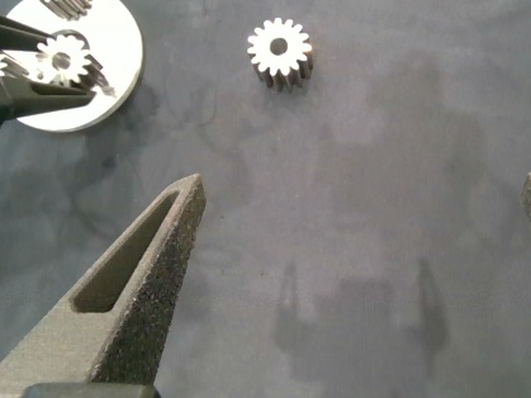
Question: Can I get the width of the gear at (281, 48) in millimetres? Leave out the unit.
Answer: 48

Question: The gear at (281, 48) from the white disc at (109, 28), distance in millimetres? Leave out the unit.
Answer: 166

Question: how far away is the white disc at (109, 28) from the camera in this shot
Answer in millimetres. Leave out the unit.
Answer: 367

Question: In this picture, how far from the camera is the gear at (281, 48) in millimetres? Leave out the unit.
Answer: 332

